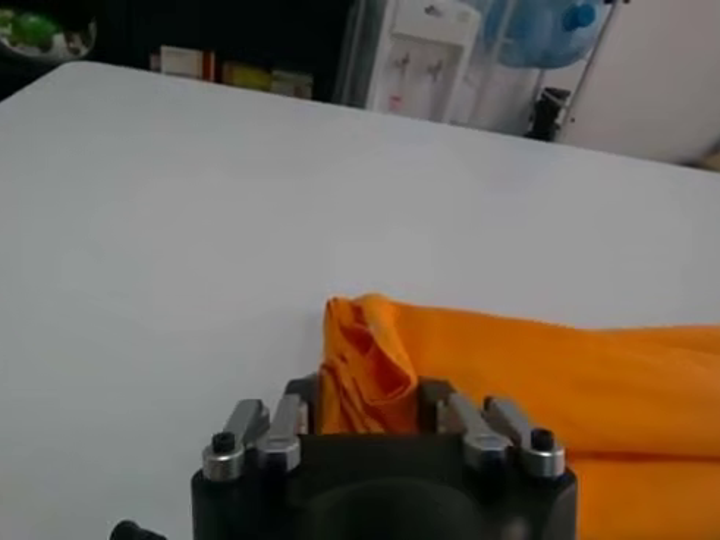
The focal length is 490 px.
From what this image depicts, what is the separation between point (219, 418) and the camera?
0.677 feet

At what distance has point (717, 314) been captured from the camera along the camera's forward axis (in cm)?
37.8

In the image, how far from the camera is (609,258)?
42.1 cm

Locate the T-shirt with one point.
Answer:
(367, 360)

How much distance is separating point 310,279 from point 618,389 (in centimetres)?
19.1

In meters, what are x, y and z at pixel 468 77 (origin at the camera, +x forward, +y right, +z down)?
(1.843, 0.407, -0.724)

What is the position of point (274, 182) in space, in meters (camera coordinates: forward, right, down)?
(0.407, -0.072, -0.073)

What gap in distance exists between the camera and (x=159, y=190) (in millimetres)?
357

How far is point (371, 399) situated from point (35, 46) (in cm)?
168.2

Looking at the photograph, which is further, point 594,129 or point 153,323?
point 594,129

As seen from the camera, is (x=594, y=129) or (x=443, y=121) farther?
(x=594, y=129)

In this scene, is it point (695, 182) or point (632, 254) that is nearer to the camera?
point (632, 254)

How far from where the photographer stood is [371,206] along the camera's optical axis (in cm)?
40.8

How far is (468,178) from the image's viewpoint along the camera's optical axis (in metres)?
0.504

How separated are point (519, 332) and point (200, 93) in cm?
45.3

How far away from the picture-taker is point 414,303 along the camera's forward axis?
307 mm

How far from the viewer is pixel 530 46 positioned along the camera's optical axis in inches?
59.29

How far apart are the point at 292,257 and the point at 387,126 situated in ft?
1.073
